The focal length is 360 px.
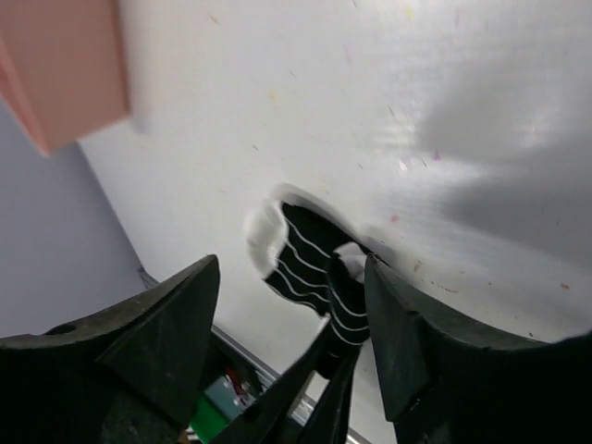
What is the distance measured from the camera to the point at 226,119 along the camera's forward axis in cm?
24.2

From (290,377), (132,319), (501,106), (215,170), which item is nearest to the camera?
(132,319)

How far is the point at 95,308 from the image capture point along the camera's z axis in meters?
0.703

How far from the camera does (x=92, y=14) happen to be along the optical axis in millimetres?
258

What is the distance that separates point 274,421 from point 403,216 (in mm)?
122

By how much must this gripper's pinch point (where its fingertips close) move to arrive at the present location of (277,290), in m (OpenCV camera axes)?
(-0.014, 0.035, 0.126)

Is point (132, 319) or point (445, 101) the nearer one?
point (132, 319)

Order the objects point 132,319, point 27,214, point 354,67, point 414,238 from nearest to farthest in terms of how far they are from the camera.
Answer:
point 132,319 → point 354,67 → point 414,238 → point 27,214

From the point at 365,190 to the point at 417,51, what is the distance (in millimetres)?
70

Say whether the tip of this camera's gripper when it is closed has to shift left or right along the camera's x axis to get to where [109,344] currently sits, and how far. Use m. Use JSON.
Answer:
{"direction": "left", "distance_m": 0.031}

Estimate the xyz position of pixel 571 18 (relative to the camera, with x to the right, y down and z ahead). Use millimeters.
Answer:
(71, -54, 96)

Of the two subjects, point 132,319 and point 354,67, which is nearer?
point 132,319

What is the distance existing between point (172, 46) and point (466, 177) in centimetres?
21.1

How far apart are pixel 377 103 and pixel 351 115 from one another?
0.053 ft

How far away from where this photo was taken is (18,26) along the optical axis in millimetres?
228

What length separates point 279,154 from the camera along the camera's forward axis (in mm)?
218

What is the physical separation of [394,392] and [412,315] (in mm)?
27

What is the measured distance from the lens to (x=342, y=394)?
20.5cm

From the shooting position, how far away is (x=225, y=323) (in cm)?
49.0

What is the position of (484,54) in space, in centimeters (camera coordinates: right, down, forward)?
(5.8, -5.3, 11.5)

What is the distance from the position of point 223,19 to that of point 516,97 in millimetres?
154

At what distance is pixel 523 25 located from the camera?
10.4cm

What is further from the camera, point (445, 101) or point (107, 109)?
point (107, 109)

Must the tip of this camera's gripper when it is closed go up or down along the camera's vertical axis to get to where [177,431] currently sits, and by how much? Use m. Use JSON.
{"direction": "down", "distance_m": 0.041}

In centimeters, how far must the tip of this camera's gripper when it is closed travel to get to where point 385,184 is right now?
6.0

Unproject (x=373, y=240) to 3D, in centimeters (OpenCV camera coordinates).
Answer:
(3.8, 1.1, 19.6)

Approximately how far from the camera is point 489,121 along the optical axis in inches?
4.87
